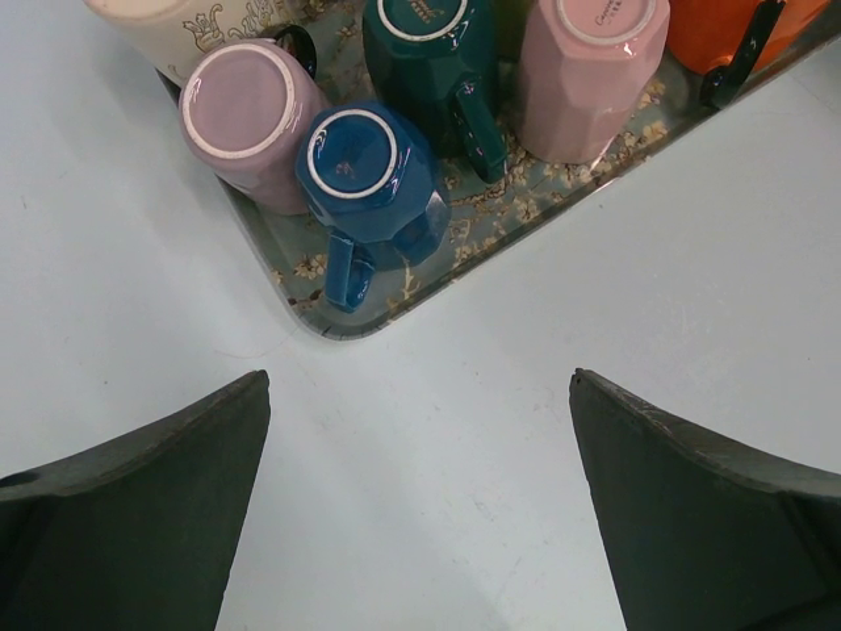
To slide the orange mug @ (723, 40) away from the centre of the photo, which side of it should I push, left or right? left
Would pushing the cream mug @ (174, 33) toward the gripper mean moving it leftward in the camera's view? no
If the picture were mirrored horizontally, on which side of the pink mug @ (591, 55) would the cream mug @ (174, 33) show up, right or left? right
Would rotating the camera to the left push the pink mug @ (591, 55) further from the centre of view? yes
